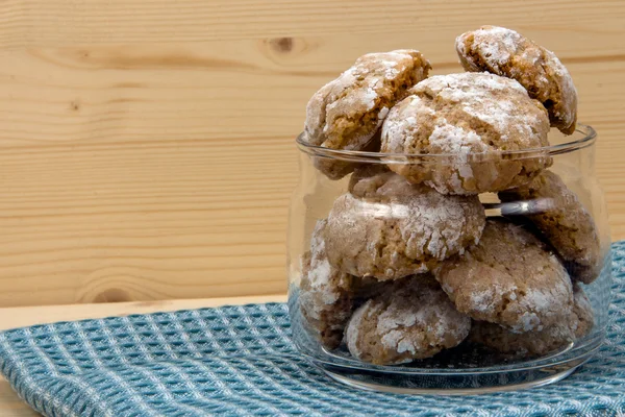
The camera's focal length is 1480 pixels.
Tell me the distance from the viewpoint to the cookie near (467, 133).
Answer:
~46.6 cm
Tell me: the jar rim or the point at (239, 192), which is nearer the camera?
Answer:
The jar rim
From this vantage point, how far off is the jar base?
Answer:
~49.7 cm
Need depth of the glass jar from the camera.
Answer:
~47.7 cm
Under 90 cm from the camera, the point at (490, 180)? Reply YES or NO.
Answer:
YES
For this image, determine the depth of the point at (594, 244).
Answer:
~50.5 cm
